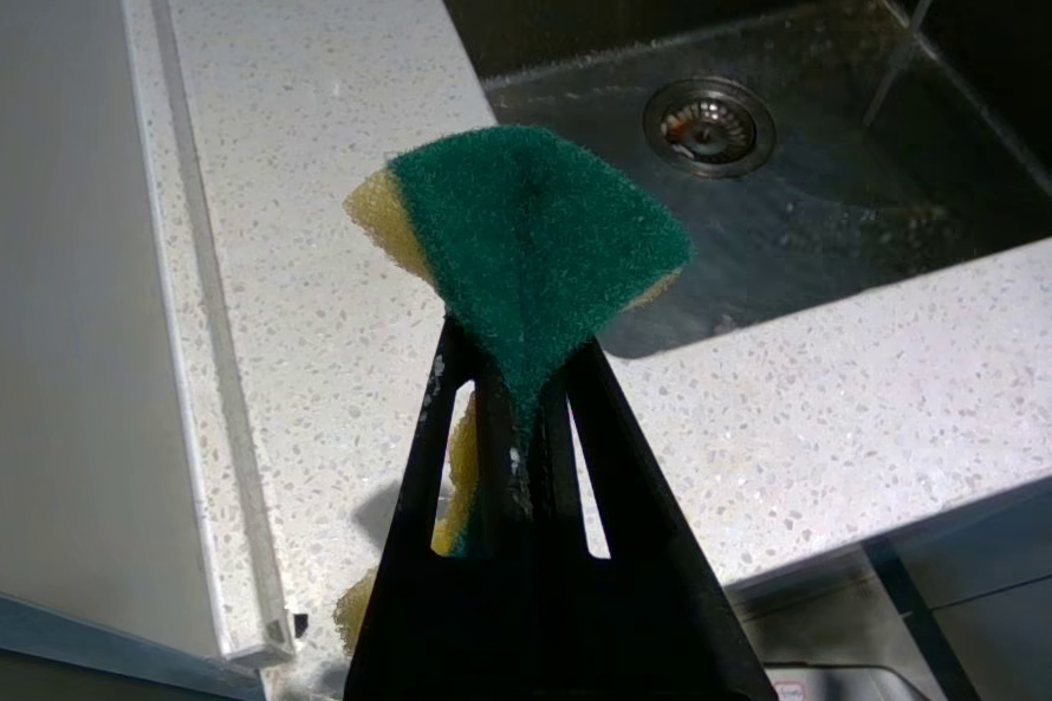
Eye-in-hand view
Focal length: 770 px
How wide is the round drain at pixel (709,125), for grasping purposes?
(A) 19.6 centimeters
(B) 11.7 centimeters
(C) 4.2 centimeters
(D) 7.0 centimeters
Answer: B
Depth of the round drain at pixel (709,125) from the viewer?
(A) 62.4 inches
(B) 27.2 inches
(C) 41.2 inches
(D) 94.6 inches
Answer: B
